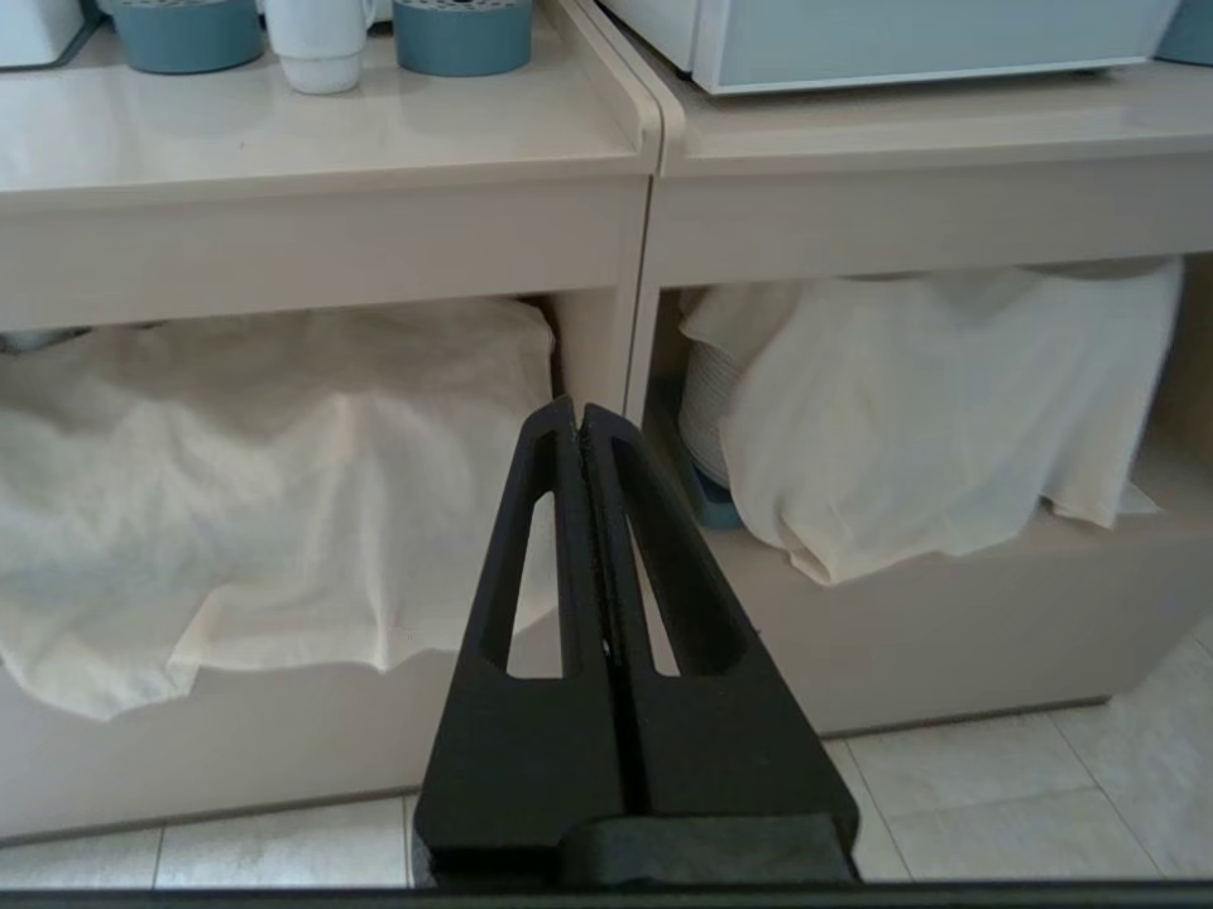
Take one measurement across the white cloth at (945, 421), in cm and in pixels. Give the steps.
Actual size ≈ 46.8 cm
Edge pixels: (722, 440), (1149, 405)
Size in pixels = √((1149 − 722)² + (440 − 405)²) = 428 px
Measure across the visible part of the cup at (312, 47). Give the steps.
Actual size ≈ 6.9 cm
Edge pixels: (272, 47), (364, 47)
Size in pixels = 364 − 272 = 92 px
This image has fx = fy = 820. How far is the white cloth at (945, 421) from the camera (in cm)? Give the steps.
Distance = focal length × actual size / size in pixels = 820 × 46.8 / 428 = 89.7 cm
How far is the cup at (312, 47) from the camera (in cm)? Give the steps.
Distance = focal length × actual size / size in pixels = 820 × 6.9 / 92 = 61.5 cm
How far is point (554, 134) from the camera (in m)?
0.58
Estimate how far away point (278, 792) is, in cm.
106.1
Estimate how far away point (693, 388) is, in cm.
98.0
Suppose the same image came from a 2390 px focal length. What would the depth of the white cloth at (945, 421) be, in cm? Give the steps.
Distance = focal length × actual size / size in pixels = 2390 × 46.8 / 428 = 261.3 cm
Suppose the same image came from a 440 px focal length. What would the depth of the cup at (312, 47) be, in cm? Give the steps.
Distance = focal length × actual size / size in pixels = 440 × 6.9 / 92 = 33.0 cm
